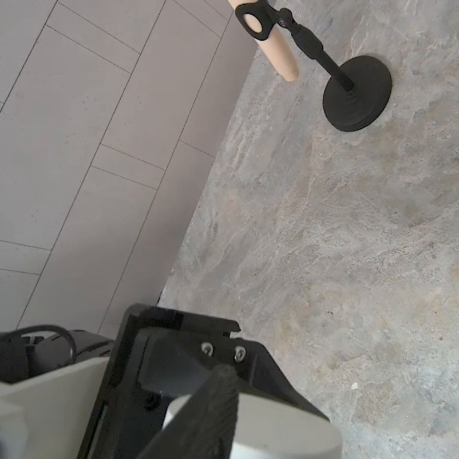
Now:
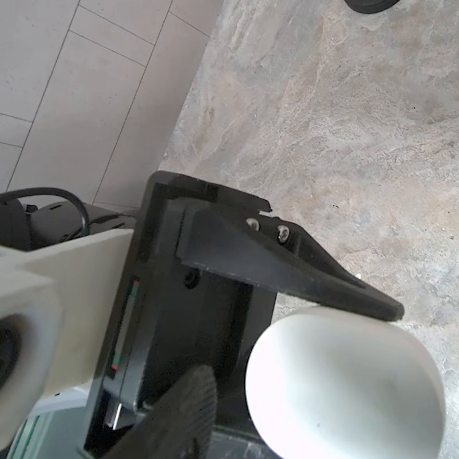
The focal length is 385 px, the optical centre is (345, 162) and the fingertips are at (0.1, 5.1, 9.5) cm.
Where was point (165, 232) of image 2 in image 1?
[132, 359]
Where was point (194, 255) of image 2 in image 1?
[152, 381]
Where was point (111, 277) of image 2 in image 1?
[85, 403]
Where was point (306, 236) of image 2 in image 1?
[263, 354]
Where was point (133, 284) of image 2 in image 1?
[103, 408]
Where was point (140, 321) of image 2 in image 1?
[104, 444]
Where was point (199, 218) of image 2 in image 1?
[157, 346]
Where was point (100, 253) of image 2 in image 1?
[75, 382]
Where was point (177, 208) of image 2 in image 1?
[143, 337]
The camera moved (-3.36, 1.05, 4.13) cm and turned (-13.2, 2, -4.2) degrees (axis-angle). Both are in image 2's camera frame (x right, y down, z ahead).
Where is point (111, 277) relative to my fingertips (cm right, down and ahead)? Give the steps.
In image 1: (85, 403)
Lens distortion: small, but non-square pixels can throw off triangulation
Estimated depth ≈ 14.3 cm
Right of the camera ≈ -8.6 cm
Down from the camera ≈ 4.0 cm
From the fingertips = (right, down, depth) − fingertips = (-8.6, 4.0, 14.3) − (0.1, 5.1, 9.5) = (-8.7, -1.1, 4.8) cm
Is that point where the fingertips would close? no
